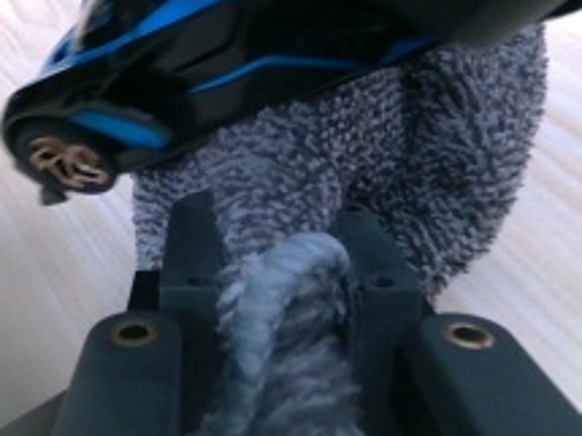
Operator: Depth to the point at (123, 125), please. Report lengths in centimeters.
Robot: Somewhere near 10.4 cm.
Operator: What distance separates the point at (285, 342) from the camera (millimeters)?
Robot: 83 mm.
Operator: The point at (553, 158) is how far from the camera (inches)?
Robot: The depth is 8.6 in.
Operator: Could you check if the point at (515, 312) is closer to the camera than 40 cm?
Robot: Yes.
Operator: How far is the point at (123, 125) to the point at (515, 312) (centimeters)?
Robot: Close to 13.6 cm.
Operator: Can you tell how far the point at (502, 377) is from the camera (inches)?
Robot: I'd say 2.7 in.
